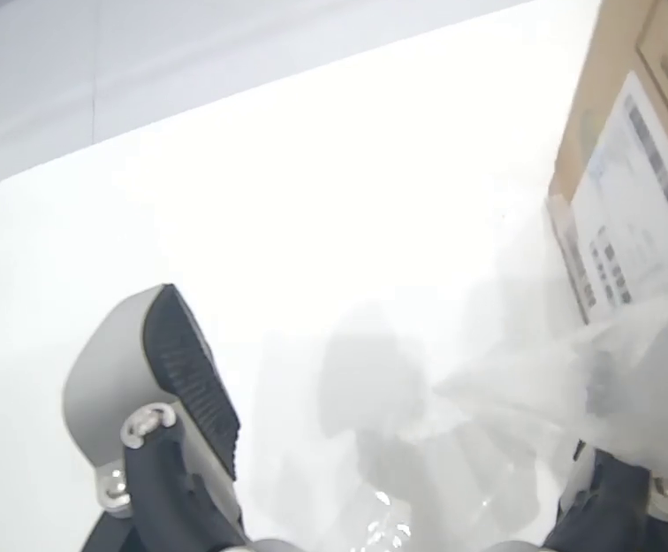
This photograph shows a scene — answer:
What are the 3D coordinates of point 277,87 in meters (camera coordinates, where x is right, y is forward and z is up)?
(-0.033, 0.261, 0.112)

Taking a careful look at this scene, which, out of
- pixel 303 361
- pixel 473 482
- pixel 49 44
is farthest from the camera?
pixel 49 44

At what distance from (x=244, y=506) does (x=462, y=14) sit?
1.277 m

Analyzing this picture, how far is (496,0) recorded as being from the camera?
1.096 metres

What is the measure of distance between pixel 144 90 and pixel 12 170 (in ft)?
1.473

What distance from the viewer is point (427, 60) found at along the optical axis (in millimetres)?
238

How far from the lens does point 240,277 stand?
22.5 centimetres

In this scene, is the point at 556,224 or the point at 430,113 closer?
the point at 556,224

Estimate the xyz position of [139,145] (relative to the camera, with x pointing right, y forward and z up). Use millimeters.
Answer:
(-119, 276, 80)

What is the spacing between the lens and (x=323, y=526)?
0.174 metres

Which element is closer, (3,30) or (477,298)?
(477,298)

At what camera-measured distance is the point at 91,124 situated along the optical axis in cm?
132.5

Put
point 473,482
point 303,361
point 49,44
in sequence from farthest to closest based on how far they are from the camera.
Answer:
point 49,44, point 303,361, point 473,482

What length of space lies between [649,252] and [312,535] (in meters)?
0.167

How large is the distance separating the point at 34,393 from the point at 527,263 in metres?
0.263

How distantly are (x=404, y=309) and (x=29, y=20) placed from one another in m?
2.039

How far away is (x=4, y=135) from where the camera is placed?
1.410 meters

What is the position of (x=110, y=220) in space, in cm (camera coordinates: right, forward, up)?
(-12.9, 26.2, 3.2)

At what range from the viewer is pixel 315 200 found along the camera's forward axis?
22.8 cm

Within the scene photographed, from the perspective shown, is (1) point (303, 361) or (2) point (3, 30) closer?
(1) point (303, 361)

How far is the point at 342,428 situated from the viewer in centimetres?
18.6

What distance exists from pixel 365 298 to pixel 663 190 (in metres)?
0.130

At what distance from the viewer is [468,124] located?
0.218 m
